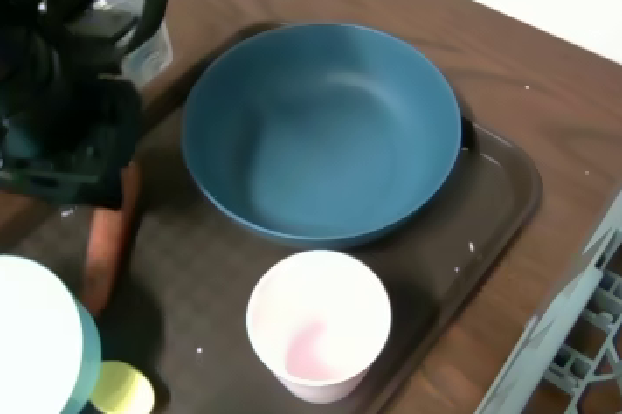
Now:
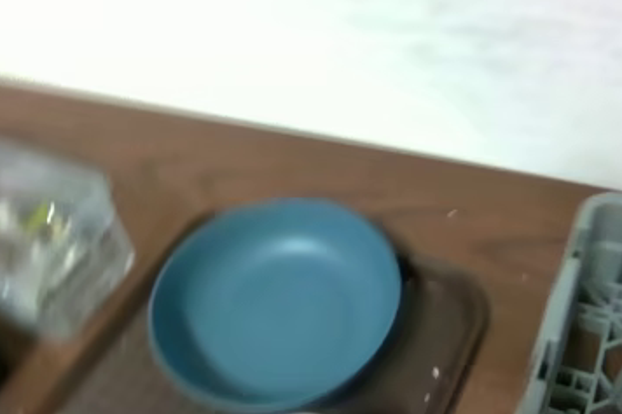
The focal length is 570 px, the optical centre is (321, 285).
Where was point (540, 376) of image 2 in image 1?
[597, 266]
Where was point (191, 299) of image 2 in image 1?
[229, 112]
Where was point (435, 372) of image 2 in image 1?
[471, 247]
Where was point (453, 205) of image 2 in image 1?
[531, 79]
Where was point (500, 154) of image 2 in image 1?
[598, 34]
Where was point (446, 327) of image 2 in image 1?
[493, 204]
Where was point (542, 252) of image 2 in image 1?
[612, 150]
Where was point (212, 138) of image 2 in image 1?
out of view
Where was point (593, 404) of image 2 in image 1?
out of view
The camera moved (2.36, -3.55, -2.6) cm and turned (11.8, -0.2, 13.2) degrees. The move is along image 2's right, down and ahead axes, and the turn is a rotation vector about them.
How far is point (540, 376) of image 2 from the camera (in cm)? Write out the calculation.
In image 1: (597, 266)
Lens distortion: small
With the camera's turn undone = (597, 266) rotated by (-11.8, 0.2, -13.2) degrees = (602, 320)
Shift in x = 602 - 540 = 62 px
Pixels from centre = 602 - 321 = 281 px
Depth = (focal length * move right - pixels from centre * move ahead) / shift = (570 * 2.36 - 281 * (-2.6)) / 62 = (1345.2 - (-730.6)) / 62 = 2075.8 / 62 = 33.5 cm
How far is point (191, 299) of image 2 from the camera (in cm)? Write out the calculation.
In image 1: (229, 112)
Lens distortion: small
With the camera's turn undone = (229, 112) rotated by (-11.8, 0.2, -13.2) degrees = (212, 257)
Shift in y = 257 - 299 = -42 px
Pixels from centre = 257 - 285 = -28 px
Depth = (focal length * move down - pixels from centre * move ahead) / shift = (570 * (-3.55) - (-28) * (-2.6)) / (-42) = (-2023.5 - 72.8) / (-42) = -2096.3 / (-42) = 49.9 cm
